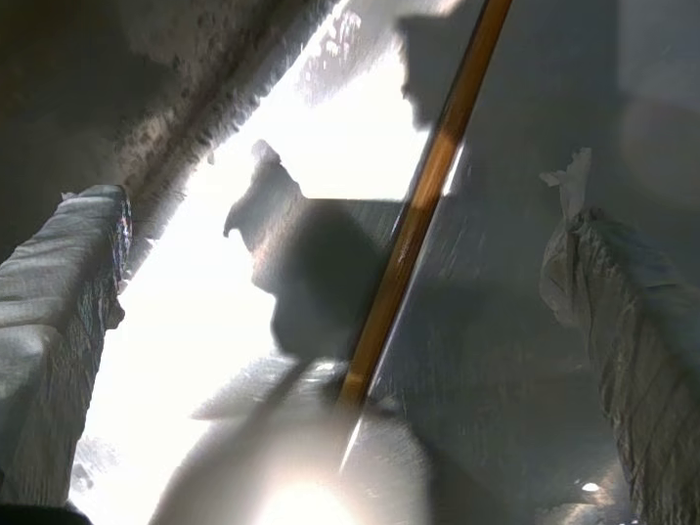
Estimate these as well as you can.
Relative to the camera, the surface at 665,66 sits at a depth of 0.20 metres.
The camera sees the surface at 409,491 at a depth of 0.23 metres.
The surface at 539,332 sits 0.23 metres from the camera.
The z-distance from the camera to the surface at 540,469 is 0.22 metres.
